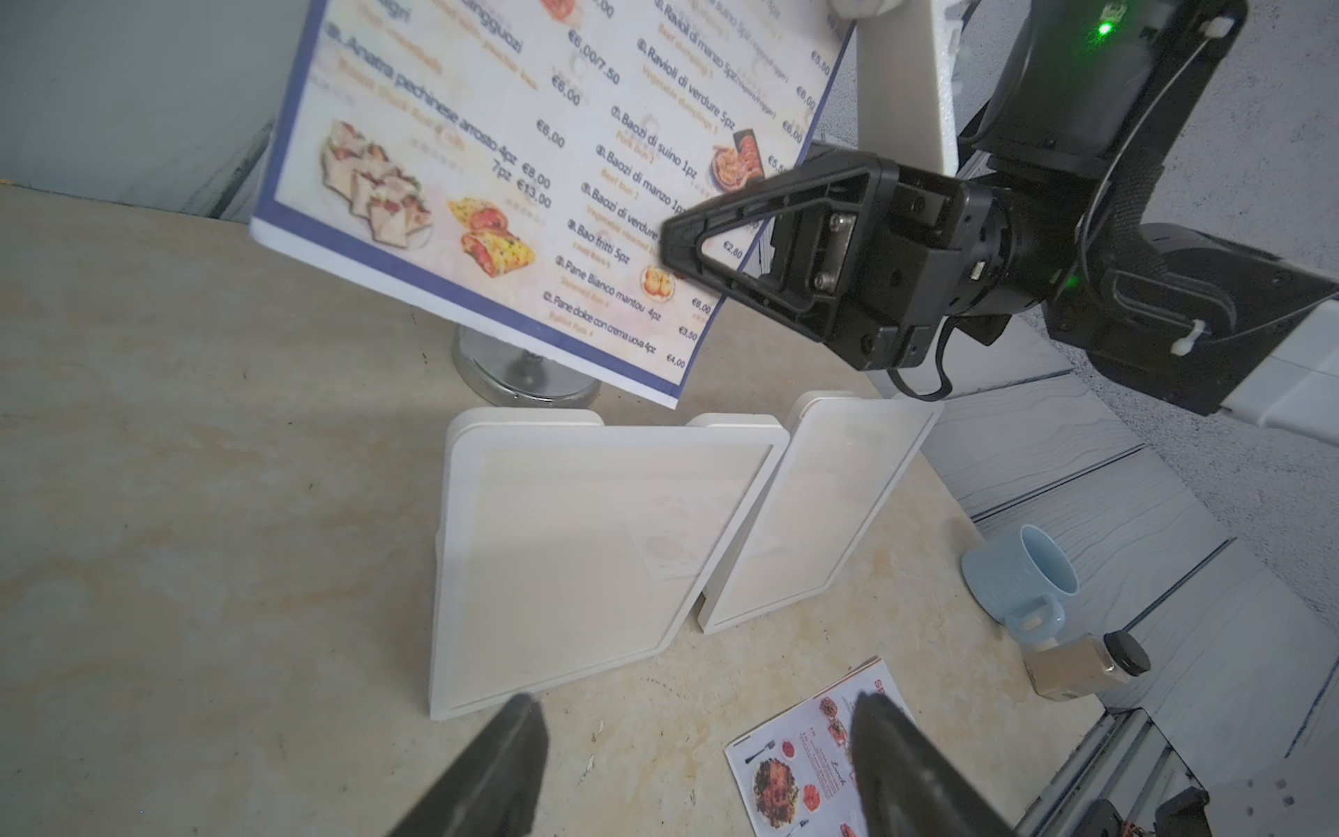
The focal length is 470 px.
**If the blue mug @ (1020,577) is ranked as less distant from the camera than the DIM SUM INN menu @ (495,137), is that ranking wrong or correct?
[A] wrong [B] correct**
A

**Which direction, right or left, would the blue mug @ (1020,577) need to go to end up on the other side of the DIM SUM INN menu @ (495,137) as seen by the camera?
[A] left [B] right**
A

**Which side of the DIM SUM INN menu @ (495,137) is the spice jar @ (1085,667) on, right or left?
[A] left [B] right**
B

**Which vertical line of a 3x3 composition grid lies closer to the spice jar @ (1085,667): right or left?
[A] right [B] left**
A

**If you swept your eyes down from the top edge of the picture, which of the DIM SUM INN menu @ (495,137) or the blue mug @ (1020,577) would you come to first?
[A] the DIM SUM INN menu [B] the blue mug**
A

